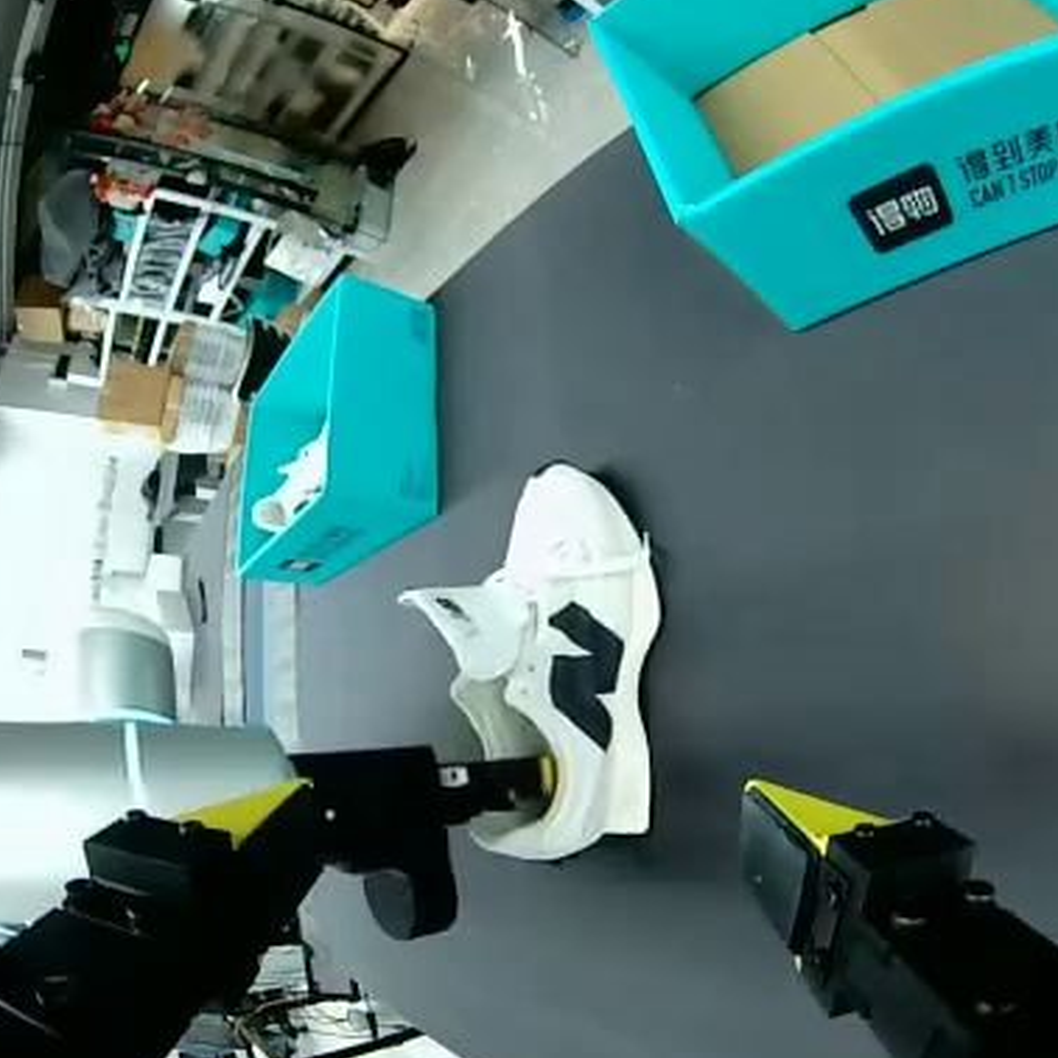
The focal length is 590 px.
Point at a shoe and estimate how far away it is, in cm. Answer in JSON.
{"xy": [552, 636], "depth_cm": 39.1}
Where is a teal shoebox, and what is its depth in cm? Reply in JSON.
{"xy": [354, 379], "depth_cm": 60.3}
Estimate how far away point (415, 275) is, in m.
2.497
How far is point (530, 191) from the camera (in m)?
1.914
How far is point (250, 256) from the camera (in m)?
2.962
